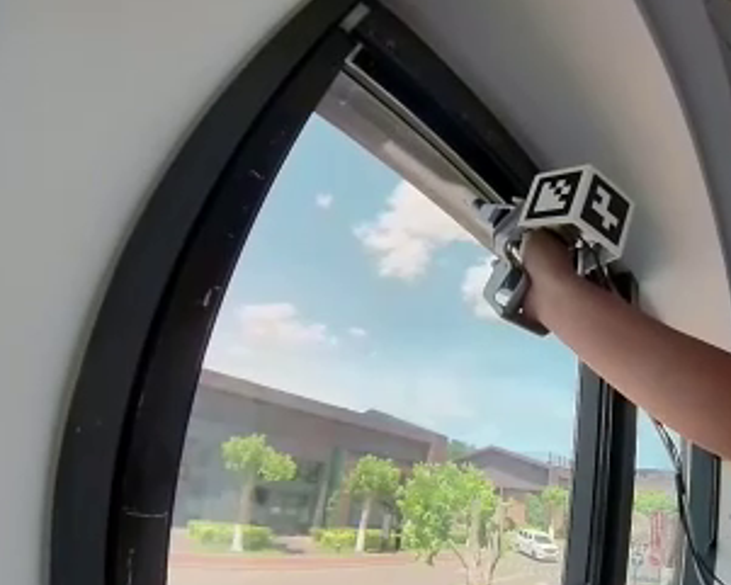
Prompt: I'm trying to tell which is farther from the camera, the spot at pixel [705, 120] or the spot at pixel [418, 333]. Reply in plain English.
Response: The spot at pixel [705, 120] sits farther back.

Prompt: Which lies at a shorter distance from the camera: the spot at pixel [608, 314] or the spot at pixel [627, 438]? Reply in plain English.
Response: The spot at pixel [608, 314] sits closer.

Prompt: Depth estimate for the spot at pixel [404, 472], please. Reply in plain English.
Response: Close to 19.0 in.

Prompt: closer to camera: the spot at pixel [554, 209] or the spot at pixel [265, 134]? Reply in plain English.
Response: The spot at pixel [554, 209], I think.

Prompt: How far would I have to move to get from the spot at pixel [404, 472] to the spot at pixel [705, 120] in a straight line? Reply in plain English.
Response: They're about 40.3 in apart.

